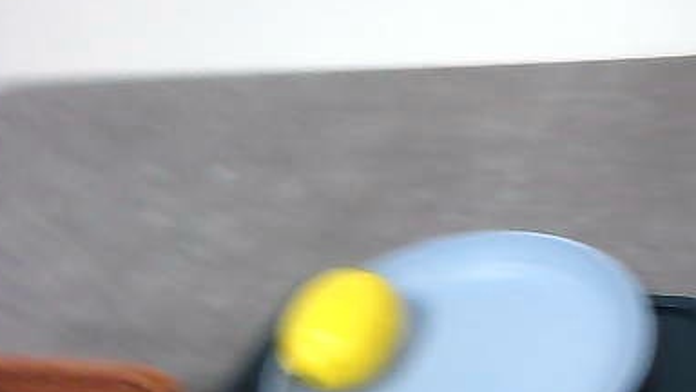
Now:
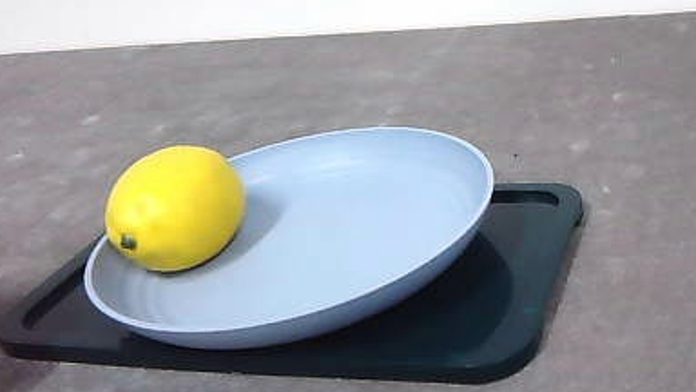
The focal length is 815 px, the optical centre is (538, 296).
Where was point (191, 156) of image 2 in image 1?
[356, 286]
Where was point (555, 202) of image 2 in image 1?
out of view
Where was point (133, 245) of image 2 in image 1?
[303, 378]
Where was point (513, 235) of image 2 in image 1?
[657, 361]
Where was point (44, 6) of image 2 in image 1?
[162, 35]
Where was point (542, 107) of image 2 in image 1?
[666, 183]
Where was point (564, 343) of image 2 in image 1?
out of view
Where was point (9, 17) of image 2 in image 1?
[128, 44]
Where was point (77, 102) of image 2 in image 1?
[207, 150]
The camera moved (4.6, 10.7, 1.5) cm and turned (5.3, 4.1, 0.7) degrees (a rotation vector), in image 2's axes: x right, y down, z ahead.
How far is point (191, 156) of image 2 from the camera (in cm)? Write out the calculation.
Same point in image 1: (356, 286)
Lens distortion: small
Without the rotation = (356, 286) rotated by (-5.3, -4.1, -0.7) degrees = (293, 365)
Shift in y = 365 - 156 = 209 px
Pixels from centre = 365 - 296 = 69 px
Depth = (focal length × move down - pixels from centre × move ahead) / shift = (815 × 10.7 - 69 × 1.5) / 209 = (8720.5 - 103.5) / 209 = 8617 / 209 = 41.2 cm
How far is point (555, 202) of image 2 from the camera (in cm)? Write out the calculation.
Same point in image 1: out of view, so can't triangulate
Depth by eye ≈ 44.3 cm
